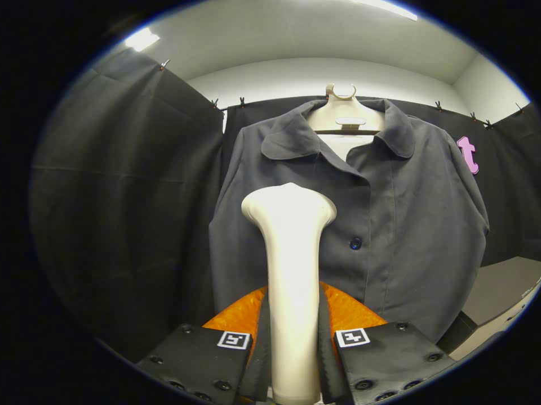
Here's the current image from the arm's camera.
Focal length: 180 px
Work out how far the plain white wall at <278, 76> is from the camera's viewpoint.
1612 millimetres.
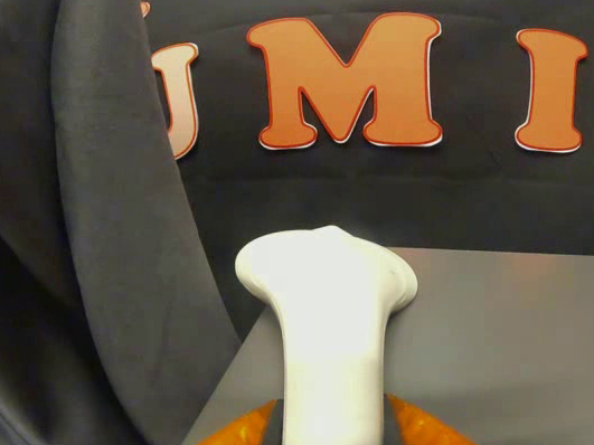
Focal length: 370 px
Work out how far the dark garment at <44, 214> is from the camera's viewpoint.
109 millimetres.
